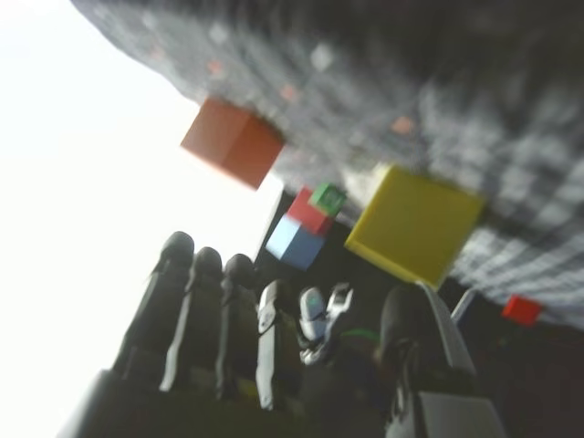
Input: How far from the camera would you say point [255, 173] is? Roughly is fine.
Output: 0.33 m
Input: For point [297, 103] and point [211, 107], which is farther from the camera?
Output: point [211, 107]
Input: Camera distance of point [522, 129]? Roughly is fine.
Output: 0.11 m
